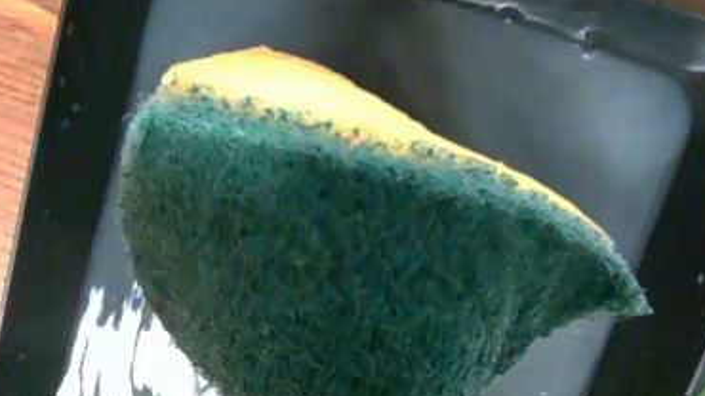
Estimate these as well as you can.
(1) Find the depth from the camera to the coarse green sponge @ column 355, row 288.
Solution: Close to 61 millimeters.
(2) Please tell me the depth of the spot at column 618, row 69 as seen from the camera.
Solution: The camera is 195 millimeters from the spot at column 618, row 69.
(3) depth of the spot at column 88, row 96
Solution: Approximately 179 millimeters.
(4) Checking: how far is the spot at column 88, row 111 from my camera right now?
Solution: 181 millimeters from the camera.
